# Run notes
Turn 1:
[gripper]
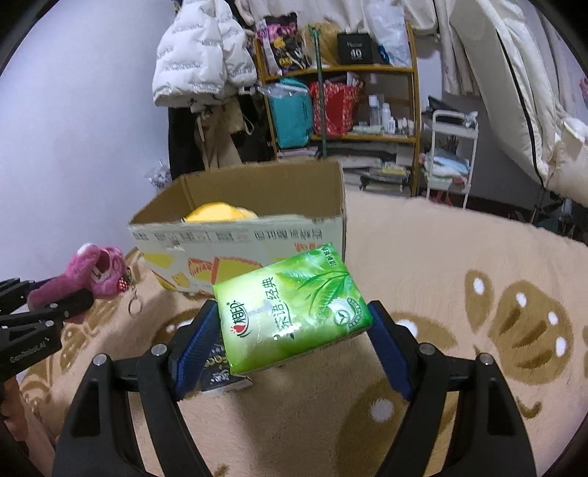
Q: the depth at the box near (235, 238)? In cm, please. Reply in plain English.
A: Roughly 19.5cm from the viewpoint.
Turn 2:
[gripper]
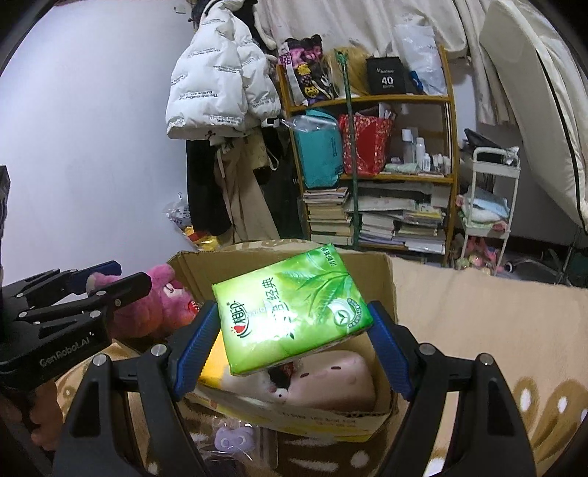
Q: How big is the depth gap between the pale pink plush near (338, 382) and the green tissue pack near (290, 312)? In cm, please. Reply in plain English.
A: Around 4.0cm, I think.
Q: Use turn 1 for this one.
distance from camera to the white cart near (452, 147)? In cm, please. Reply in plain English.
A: Maybe 80.4cm.
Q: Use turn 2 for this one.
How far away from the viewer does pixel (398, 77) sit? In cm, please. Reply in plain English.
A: Looks like 61.1cm.
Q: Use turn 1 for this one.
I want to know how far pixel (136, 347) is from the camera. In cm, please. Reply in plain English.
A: Its depth is about 21.2cm.
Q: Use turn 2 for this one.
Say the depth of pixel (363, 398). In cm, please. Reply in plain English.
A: 13.3cm, roughly.
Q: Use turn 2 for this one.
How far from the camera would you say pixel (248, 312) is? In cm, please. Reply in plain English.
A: It's roughly 10.7cm from the lens.
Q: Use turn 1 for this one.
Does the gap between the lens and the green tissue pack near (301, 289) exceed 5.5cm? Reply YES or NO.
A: YES
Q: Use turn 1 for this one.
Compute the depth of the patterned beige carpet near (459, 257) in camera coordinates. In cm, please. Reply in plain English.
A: About 25.9cm.
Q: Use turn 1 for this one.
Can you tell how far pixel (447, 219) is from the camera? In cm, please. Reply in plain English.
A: The depth is 33.6cm.
